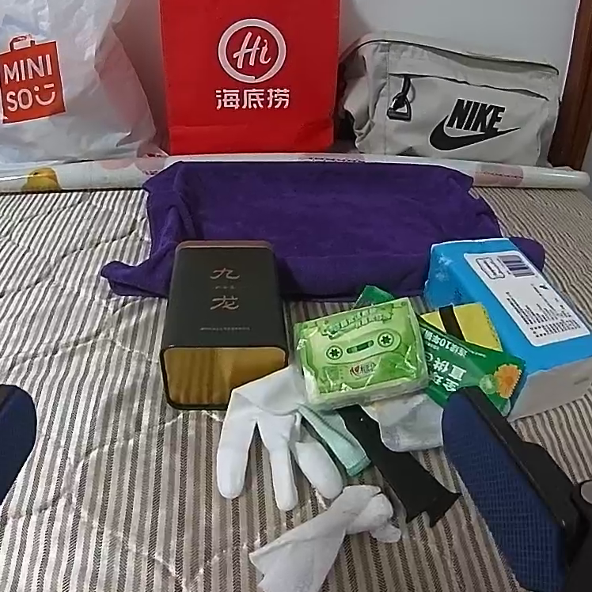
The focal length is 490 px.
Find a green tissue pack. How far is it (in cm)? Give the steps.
Position in the image: (361, 354)
Edges: (300, 371), (423, 340)
Apparent size = sqrt((423 - 300)^2 + (371 - 340)^2) = 127 px
Physical size: about 7.5 cm
Depth = focal length * physical size / apparent size = 490 * 7.5 / 127 = 28.9 cm
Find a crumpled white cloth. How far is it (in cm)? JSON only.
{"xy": [319, 539], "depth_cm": 22.8}
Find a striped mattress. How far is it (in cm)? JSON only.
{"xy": [27, 301], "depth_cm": 41.4}
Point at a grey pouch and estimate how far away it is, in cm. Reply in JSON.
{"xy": [453, 104], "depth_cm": 59.2}
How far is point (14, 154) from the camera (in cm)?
56.7
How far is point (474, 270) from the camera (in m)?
0.357
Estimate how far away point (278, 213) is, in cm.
53.6
